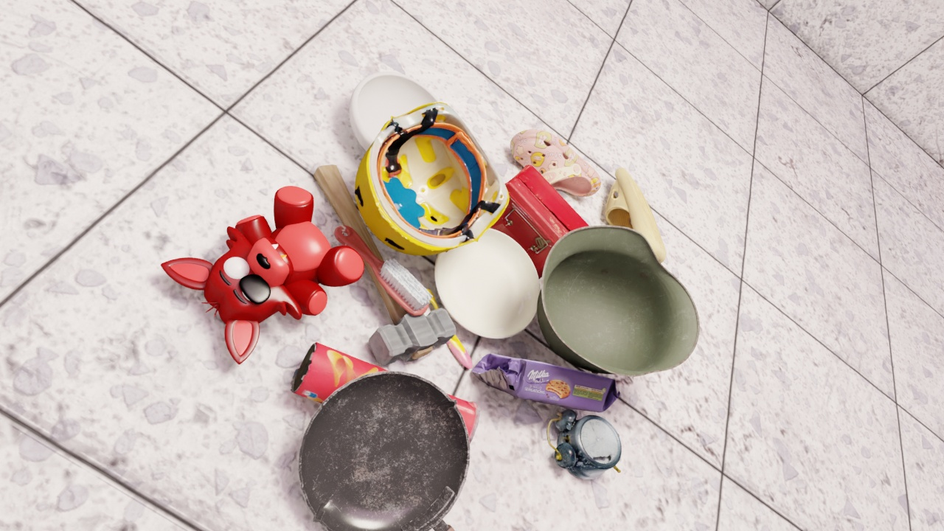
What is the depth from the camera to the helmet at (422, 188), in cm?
98.0
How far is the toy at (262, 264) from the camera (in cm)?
84.4
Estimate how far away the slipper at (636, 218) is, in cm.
132.2
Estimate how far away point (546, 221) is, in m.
1.073
